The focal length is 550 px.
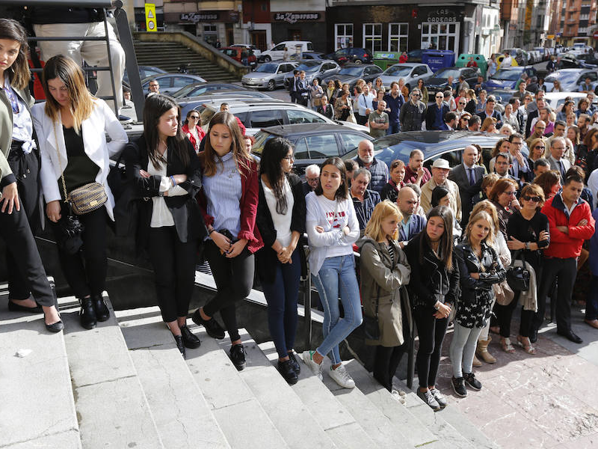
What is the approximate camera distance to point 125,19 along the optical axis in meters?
6.19

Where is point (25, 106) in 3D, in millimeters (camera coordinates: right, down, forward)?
(-1777, -764, 3630)

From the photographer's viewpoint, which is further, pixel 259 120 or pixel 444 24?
pixel 444 24

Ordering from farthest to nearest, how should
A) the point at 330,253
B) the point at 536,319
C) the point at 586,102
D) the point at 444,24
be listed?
the point at 444,24
the point at 586,102
the point at 536,319
the point at 330,253

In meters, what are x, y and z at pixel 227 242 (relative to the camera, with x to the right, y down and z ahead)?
(-0.51, 0.13, 3.98)

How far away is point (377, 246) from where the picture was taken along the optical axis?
4675mm

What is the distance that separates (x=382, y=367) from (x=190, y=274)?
2.05m

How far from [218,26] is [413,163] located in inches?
1710

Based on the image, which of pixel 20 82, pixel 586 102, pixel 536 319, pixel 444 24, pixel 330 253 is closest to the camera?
pixel 20 82

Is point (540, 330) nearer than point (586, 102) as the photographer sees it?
Yes

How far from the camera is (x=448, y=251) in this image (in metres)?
4.83

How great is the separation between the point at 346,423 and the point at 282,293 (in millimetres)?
1067

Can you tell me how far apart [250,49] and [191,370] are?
35.1m

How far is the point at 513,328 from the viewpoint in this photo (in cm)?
687

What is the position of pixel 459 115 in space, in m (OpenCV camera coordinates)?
(3.71, -2.52, 12.68)

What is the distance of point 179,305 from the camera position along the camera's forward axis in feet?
13.7

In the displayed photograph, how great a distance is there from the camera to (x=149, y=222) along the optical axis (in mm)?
3858

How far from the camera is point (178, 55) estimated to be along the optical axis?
101ft

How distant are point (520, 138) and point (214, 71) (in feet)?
81.8

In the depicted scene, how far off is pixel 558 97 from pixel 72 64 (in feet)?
49.6

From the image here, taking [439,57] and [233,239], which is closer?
[233,239]

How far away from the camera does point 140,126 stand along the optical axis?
6.25 meters

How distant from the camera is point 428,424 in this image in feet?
15.5
